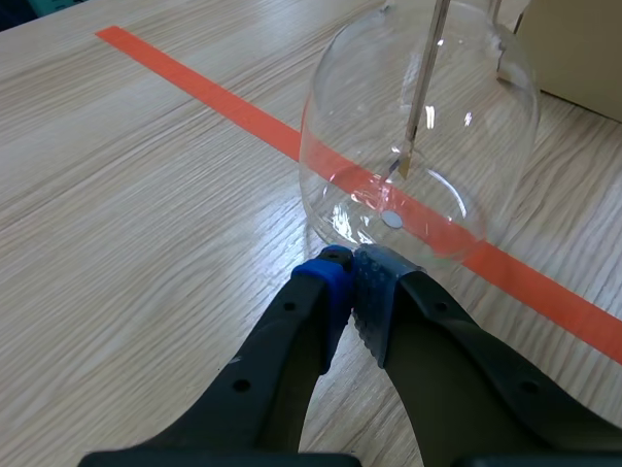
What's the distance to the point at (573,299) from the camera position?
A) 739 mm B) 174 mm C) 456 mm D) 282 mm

B

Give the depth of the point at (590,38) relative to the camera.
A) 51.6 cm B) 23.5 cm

B

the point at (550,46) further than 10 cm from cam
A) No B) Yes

B

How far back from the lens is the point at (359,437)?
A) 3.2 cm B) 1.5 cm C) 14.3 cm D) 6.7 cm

C

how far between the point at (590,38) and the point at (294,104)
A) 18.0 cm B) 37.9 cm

A

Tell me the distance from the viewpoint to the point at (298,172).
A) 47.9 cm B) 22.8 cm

B

